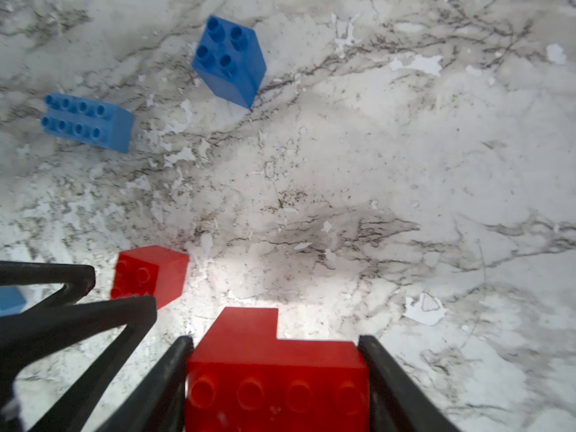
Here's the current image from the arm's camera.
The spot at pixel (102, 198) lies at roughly 195 millimeters from the camera.
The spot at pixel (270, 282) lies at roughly 180 millimeters from the camera.
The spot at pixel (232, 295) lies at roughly 183 millimeters from the camera.
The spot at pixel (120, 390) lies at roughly 193 millimeters from the camera.
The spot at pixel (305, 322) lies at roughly 178 millimeters from the camera.
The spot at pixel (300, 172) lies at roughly 178 millimeters from the camera.
